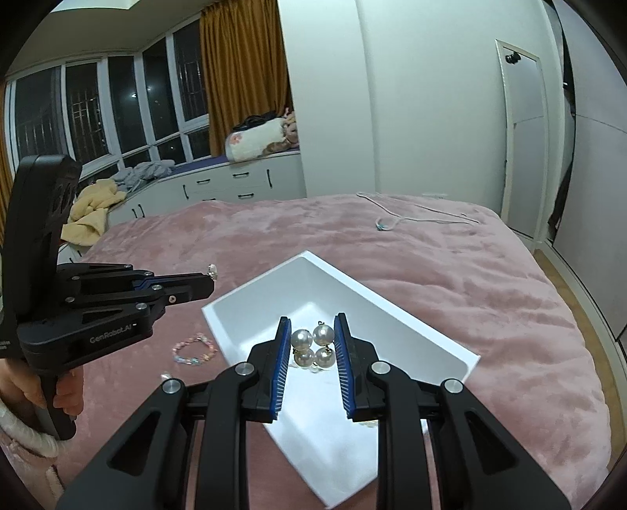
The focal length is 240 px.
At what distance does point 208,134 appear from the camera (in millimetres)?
2063

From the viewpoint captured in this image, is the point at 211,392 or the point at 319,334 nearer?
the point at 211,392

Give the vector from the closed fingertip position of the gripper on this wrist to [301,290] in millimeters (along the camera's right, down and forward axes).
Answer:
(-21, 13, 268)

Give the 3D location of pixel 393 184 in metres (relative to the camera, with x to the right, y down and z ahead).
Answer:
(0.438, -0.415, 1.227)

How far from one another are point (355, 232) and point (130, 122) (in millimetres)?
2908

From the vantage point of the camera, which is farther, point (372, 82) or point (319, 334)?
point (372, 82)

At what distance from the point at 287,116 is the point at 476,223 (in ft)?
4.79

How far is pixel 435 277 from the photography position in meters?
0.40

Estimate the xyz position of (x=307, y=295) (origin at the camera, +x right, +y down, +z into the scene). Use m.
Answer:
(-0.010, 0.059, 0.407)

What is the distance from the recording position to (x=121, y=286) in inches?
5.37

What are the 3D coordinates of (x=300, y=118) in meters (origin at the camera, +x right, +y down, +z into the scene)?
(-0.064, -0.714, 1.061)

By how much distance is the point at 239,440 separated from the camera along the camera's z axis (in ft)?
0.15

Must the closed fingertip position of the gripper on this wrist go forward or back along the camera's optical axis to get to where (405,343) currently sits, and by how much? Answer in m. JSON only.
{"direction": "forward", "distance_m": 0.113}

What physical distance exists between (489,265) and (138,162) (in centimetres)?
311.1

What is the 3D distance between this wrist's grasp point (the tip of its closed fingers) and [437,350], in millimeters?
150

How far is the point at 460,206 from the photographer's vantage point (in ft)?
2.02

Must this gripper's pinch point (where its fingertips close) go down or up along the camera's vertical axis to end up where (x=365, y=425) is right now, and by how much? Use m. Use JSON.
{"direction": "down", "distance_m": 0.158}

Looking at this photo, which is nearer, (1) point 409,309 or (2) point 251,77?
(1) point 409,309

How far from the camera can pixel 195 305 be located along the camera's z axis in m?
0.43

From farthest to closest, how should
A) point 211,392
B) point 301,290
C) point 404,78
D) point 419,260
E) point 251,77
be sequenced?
1. point 251,77
2. point 404,78
3. point 419,260
4. point 301,290
5. point 211,392

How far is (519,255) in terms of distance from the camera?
1.263 feet

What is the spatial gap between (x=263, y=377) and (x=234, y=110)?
2.26 meters

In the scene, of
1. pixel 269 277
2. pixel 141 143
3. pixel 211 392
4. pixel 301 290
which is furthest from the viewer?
pixel 141 143

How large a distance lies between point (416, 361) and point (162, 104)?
10.354 ft

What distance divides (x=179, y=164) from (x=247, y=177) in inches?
52.71

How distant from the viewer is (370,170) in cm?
117.2

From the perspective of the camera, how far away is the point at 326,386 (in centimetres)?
28.5
